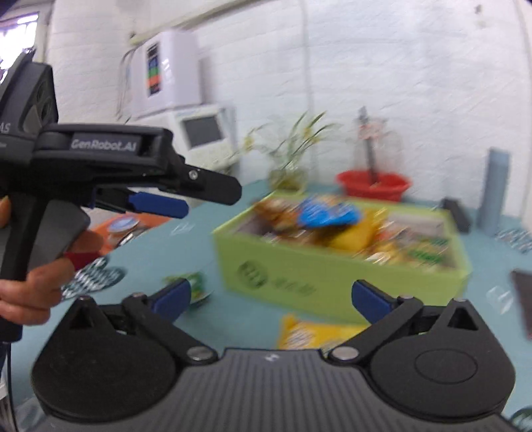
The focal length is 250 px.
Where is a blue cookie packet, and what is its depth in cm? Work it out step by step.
Pixel: (316, 213)
Opposite edges: (299, 211), (360, 217)
Size in the image = √((360 - 299)² + (217 - 211)²) = 61 px
Actual size ≈ 7.2 cm
Depth = focal length · actual size / size in the image = 250 · 7.2 / 61 = 29.5 cm
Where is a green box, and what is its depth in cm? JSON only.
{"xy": [313, 279], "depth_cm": 25.0}
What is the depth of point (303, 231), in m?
0.314
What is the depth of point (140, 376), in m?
0.042
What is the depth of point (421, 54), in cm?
45.1
